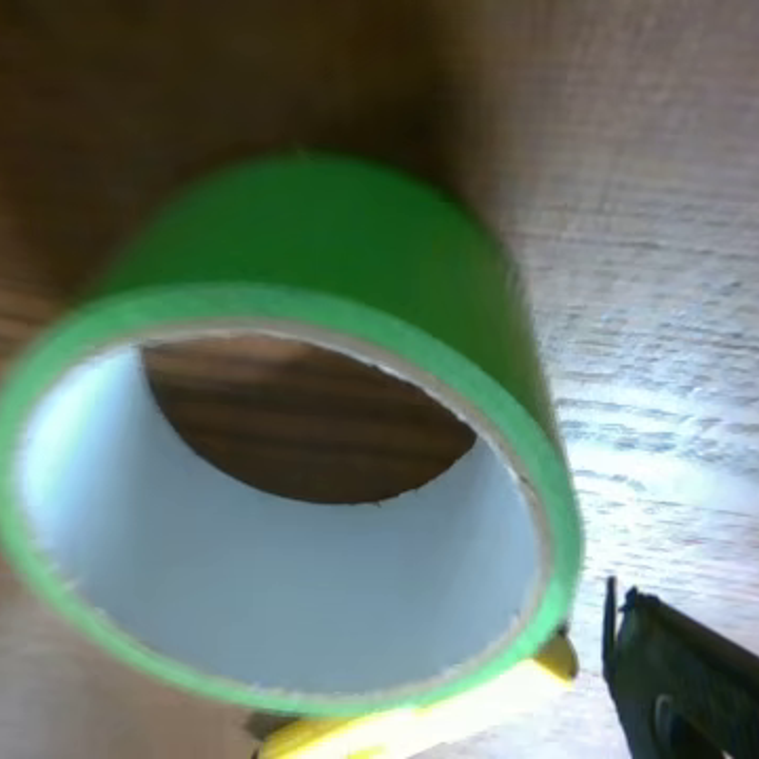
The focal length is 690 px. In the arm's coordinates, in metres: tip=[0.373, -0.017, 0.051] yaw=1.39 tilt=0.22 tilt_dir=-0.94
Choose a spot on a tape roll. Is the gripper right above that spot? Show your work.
Tape roll: at (294, 608)
Where the gripper would land: (334, 388)
Gap right in the picture ≈ -0.004 m
Gap up in the picture ≈ -0.033 m
Picture right, in the arm's axes = (cos(yaw), sin(yaw)) = (cos(1.39), sin(1.39)) = (0.180, 0.984)
Picture up, in the arm's axes = (-sin(yaw), cos(yaw)) = (-0.984, 0.180)
Move = gap right · picture right + gap up · picture up = -0.004 · (0.180, 0.984) + (-0.033) · (-0.984, 0.180) = (0.032, -0.010) m
Goal = tip + move = (0.373, -0.017) + (0.032, -0.010) = (0.405, -0.027) m
Length of the move = √(0.032² + (-0.010)²) = 0.034 m
Lined up (within 0.02 m)? 0.034 ≥ 0.02, so no
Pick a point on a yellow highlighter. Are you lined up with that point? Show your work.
Yellow highlighter: at (538, 675)
Where the gripper would land: (334, 388)
Gap right in the picture ≈ 0.053 m
Gap up in the picture ≈ -0.070 m
Picture right, in the arm's axes = (cos(yaw), sin(yaw)) = (cos(1.39), sin(1.39)) = (0.180, 0.984)
Picture up, in the arm's axes = (-sin(yaw), cos(yaw)) = (-0.984, 0.180)
Move = gap right · picture right + gap up · picture up = 0.053 · (0.180, 0.984) + (-0.070) · (-0.984, 0.180) = (0.078, 0.040) m
Goal = tip + move = (0.373, -0.017) + (0.078, 0.040) = (0.451, 0.023) m
Length of the move = √(0.078² + 0.040²) = 0.088 m
Lined up (within 0.02 m)? 0.088 ≥ 0.02, so no
